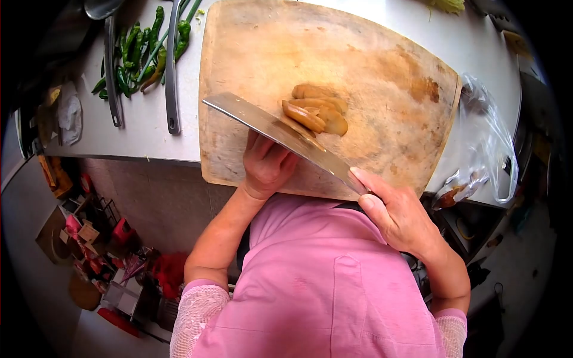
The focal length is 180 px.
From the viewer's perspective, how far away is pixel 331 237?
0.811 ft

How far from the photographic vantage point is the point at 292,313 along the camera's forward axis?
153 mm

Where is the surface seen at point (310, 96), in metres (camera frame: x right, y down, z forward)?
(0.037, -0.117, 0.219)

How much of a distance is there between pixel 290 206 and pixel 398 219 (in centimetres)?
23.9

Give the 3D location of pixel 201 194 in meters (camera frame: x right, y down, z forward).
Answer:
(-0.653, 0.064, 1.401)

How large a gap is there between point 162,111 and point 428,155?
0.50 m

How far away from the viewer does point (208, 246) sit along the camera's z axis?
0.916 ft

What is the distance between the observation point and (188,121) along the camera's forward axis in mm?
276

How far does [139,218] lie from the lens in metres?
1.64

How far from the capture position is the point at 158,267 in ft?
5.45

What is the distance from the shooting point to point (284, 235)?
301 millimetres

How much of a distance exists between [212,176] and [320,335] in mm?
290

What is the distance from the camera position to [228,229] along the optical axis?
0.914 feet

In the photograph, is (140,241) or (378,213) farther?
(140,241)

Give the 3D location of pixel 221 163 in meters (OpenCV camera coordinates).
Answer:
(-0.100, -0.038, 0.293)

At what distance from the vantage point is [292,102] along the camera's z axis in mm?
222

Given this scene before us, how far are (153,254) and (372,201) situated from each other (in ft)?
9.07

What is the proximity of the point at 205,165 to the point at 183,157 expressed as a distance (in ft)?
0.21

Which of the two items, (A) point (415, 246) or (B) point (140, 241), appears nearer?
(A) point (415, 246)

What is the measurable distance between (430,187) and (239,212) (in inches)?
17.49
